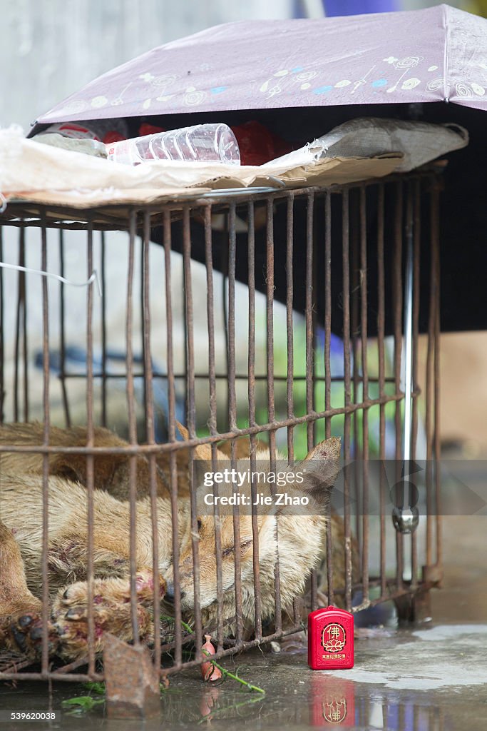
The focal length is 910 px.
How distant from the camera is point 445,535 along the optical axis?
22.9ft

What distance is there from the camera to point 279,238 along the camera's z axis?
14.4 ft

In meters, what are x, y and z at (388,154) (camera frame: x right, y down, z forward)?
(0.62, -0.90, 3.89)

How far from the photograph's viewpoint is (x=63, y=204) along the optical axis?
288 centimetres

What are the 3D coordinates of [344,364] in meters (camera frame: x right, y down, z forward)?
(0.44, 0.00, 3.91)

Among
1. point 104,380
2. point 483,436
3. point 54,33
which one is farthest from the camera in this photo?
point 483,436

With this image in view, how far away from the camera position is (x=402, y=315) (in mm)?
4715

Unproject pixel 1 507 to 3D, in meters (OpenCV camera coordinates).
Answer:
(-1.02, 0.60, 3.82)

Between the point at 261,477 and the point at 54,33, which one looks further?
the point at 54,33

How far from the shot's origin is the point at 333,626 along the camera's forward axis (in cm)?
361

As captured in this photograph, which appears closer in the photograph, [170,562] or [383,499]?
[170,562]

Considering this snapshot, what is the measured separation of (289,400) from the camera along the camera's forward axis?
359 cm

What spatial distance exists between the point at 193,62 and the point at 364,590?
99.2 inches

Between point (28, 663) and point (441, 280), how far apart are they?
3.10 m

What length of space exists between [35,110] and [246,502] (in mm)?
5411

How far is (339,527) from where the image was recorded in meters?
4.65

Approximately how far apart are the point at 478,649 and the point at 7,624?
206 cm

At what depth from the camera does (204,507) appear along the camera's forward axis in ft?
11.6

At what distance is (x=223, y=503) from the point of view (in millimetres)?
3486

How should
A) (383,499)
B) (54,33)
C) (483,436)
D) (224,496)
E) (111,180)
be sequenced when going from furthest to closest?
(483,436) → (54,33) → (383,499) → (224,496) → (111,180)

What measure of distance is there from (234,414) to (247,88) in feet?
4.52

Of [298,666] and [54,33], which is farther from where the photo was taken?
[54,33]

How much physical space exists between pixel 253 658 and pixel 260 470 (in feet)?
2.78
